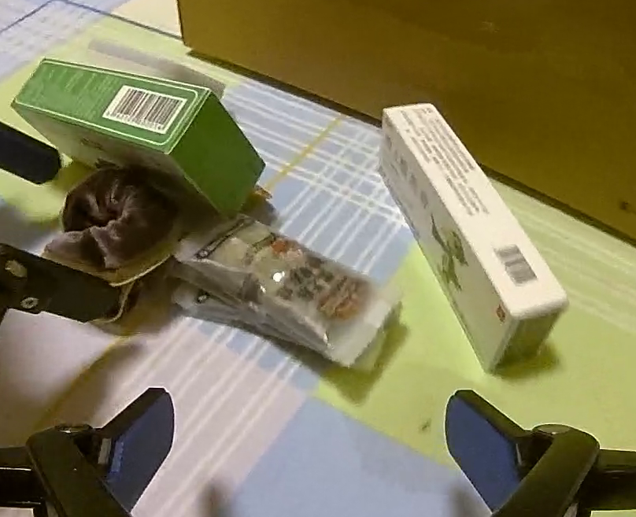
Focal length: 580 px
Q1. Could you estimate how far pixel (152, 230) is from the camera? Tell me briefly.
A1. The camera is separated from pixel (152, 230) by 22 cm.

Q2. How far does pixel (98, 79) lie from the point of view of this shot? Tell me briefly.
A2. Seen from the camera, pixel (98, 79) lies at a depth of 23 cm.

Q3. checking depth order, pixel (409, 371) or pixel (246, 496) nearer the camera? Tell me briefly.
A3. Looking at pixel (409, 371) and pixel (246, 496), the camera sits closer to pixel (246, 496).

Q4. Depth estimate for pixel (356, 343), please. Tell me briefly.
A4. The estimated depth of pixel (356, 343) from the camera is 21 cm.

Q5. Where along the depth axis is pixel (249, 501), counting from the camera? Tell me briefly.
A5. The camera is separated from pixel (249, 501) by 19 cm.

Q6. Estimate the camera's range to pixel (90, 245). Tell me briefly.
A6. From where the picture was taken, pixel (90, 245) is about 21 cm away.

Q7. How much distance lies between pixel (356, 343) and pixel (409, 371), point to point? Tell me briefly.
A7. The distance of pixel (356, 343) from pixel (409, 371) is about 3 cm.

